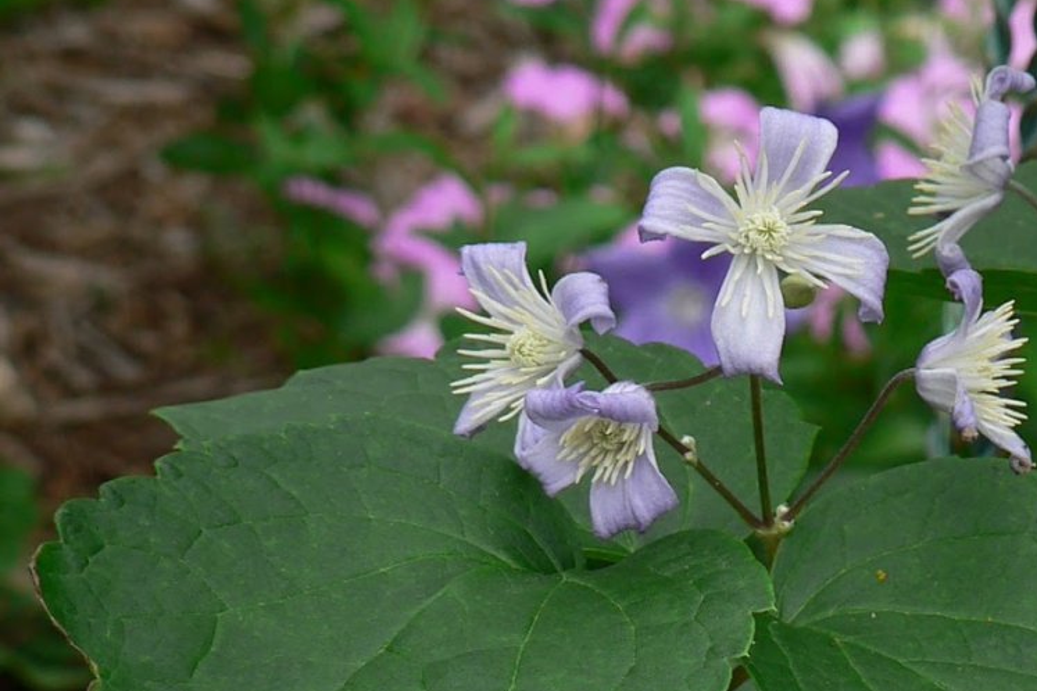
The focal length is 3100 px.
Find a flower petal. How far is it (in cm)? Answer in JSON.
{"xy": [748, 318], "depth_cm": 42.9}
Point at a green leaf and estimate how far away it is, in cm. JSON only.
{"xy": [381, 627], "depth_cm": 41.2}
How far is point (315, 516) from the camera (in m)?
0.423
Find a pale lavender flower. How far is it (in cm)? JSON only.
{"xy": [768, 236], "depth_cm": 44.0}
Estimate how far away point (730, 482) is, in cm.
47.0
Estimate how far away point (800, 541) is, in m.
0.451
